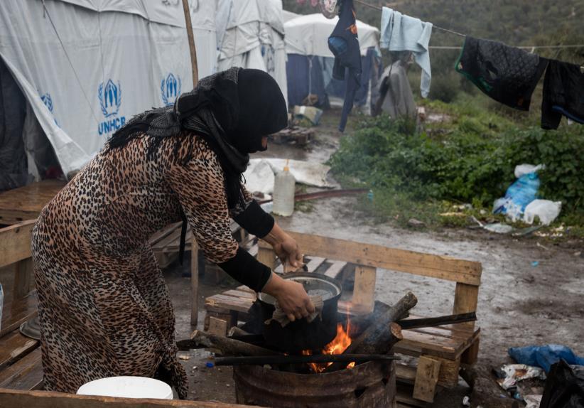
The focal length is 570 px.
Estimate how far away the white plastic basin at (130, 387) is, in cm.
220.7
